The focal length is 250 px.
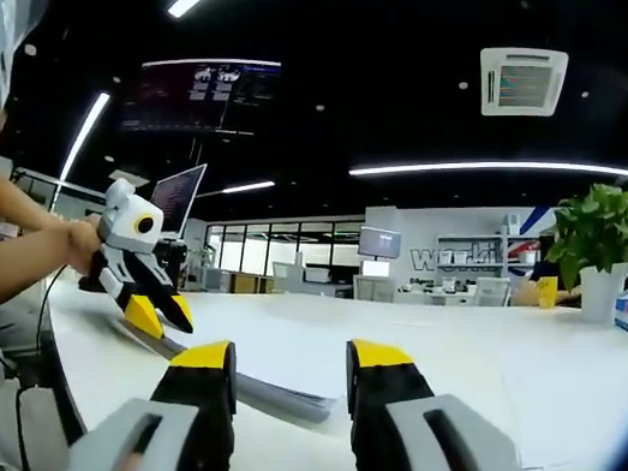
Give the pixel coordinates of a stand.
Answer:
(172, 251)

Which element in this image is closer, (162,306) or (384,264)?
(162,306)

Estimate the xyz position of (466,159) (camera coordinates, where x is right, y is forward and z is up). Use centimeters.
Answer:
(225.0, 309.2, 109.1)

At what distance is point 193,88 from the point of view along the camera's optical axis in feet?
2.372

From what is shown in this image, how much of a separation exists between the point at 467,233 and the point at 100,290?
5.588m

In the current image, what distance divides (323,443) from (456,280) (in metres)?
5.310

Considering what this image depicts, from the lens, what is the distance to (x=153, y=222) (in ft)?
0.838

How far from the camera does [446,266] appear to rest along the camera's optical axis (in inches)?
178.89

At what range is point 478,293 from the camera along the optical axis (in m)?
1.876

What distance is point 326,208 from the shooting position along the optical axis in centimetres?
563.8

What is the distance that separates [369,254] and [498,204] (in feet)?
12.178

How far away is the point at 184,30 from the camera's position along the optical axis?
138.3 centimetres

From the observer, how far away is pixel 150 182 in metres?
4.742

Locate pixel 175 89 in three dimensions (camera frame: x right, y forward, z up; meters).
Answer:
(-0.492, 0.711, 0.540)

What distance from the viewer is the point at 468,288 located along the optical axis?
4048 millimetres

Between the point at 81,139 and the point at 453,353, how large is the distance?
4.764 meters

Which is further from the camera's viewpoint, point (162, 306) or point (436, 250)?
point (436, 250)

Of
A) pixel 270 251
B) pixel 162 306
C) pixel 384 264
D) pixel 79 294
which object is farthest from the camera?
pixel 270 251
